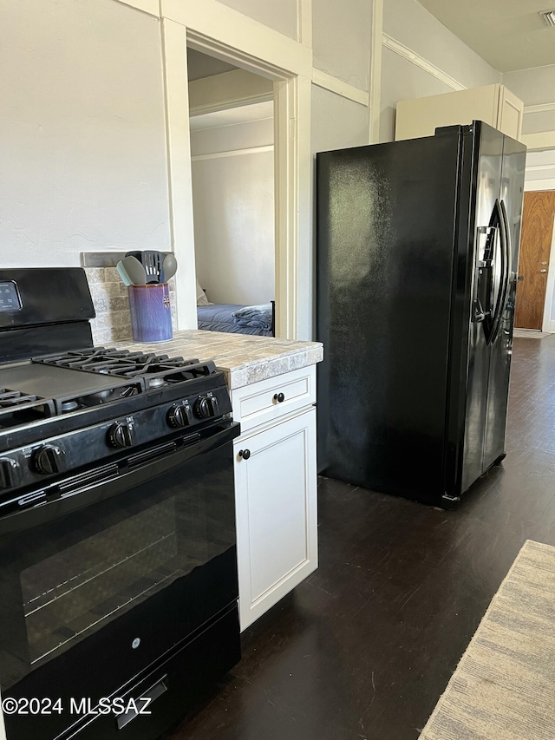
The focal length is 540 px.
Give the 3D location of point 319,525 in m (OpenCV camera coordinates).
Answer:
(0.20, 0.73, 2.54)

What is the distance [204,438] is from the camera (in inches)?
55.5

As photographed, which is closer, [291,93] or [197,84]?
[291,93]

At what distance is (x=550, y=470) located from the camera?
3.14 meters

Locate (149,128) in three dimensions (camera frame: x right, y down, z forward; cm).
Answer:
(-47, -88, 198)

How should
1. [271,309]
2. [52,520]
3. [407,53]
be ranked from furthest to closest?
1. [271,309]
2. [407,53]
3. [52,520]

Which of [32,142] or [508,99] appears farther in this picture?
[508,99]

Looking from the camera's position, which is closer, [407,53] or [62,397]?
[62,397]

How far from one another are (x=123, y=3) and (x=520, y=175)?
2137mm

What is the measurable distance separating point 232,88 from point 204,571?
9.24 ft

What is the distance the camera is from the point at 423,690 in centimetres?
158

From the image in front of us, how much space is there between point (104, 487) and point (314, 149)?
2270 millimetres

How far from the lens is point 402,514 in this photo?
2.66 m

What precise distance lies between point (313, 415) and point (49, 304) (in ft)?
3.11

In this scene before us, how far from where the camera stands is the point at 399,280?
2650 mm

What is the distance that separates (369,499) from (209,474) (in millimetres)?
1586

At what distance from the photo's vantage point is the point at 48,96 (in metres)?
1.67

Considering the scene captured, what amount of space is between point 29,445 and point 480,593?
1728 mm

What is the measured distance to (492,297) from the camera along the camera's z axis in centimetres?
270

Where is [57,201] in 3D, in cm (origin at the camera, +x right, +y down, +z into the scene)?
(-70, -54, 173)

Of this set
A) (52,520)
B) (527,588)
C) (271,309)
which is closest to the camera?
(52,520)

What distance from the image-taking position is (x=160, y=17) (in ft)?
6.37

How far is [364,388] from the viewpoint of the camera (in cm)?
286
